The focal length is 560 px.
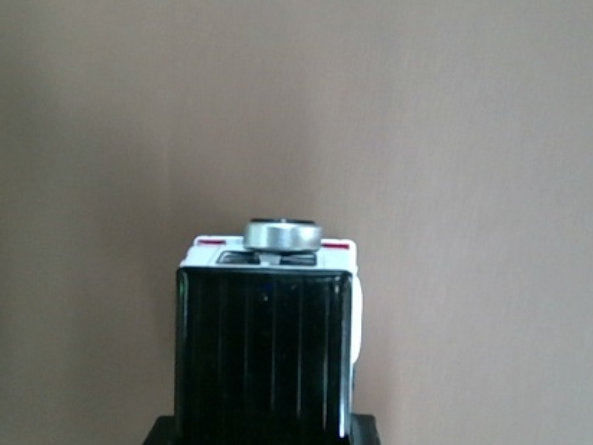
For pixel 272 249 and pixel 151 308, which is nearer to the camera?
pixel 272 249

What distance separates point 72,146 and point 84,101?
0.57 inches

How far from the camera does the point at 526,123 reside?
0.17 m

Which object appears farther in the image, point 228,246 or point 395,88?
point 395,88

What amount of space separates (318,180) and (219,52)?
0.05m

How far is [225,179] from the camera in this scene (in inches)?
6.87

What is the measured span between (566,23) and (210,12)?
0.358 ft

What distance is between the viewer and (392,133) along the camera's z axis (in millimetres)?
172

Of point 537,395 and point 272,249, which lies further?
point 537,395

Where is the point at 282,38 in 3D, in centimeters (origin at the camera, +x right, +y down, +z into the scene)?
(-0.4, -5.7, 17.3)

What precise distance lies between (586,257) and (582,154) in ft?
0.10

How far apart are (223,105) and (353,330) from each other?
81 mm

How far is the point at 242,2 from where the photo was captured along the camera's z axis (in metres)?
0.17

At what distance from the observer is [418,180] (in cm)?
17.2

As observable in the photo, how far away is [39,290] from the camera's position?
17.7 cm

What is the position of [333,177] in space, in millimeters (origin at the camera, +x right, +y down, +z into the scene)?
(11, -14, 173)

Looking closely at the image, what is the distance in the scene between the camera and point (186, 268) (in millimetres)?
130

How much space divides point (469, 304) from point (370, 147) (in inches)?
2.27

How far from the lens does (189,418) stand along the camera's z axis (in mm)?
131

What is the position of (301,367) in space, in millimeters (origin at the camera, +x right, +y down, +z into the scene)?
(1, 34, 129)

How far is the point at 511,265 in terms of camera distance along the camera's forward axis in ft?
0.56
